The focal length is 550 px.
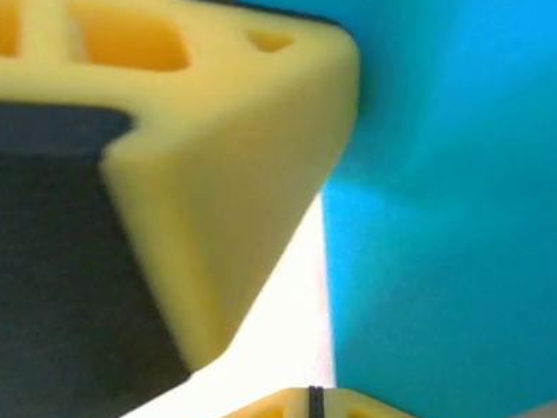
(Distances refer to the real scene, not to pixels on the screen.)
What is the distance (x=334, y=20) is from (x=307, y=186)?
0.80 inches

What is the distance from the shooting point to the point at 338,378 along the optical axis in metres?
0.09

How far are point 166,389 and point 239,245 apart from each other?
21 millimetres

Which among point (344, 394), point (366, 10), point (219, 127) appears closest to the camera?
point (219, 127)

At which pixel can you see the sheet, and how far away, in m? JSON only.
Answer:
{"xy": [539, 154], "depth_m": 0.055}

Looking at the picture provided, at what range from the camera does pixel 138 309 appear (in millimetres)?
49

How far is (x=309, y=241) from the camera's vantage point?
0.301 ft

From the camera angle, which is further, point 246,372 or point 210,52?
point 246,372

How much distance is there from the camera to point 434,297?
0.235 feet

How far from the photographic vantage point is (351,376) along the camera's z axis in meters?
0.09

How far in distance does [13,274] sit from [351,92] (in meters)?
0.04

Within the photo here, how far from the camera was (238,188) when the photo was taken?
0.05 meters

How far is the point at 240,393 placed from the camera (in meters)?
0.13

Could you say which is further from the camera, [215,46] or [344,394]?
[344,394]

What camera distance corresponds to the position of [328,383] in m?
0.10

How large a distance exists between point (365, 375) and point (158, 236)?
0.06 meters

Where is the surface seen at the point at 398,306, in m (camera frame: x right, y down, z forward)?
(0.017, 0.014, 0.078)

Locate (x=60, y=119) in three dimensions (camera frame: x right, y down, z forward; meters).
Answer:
(-0.015, -0.006, 0.038)
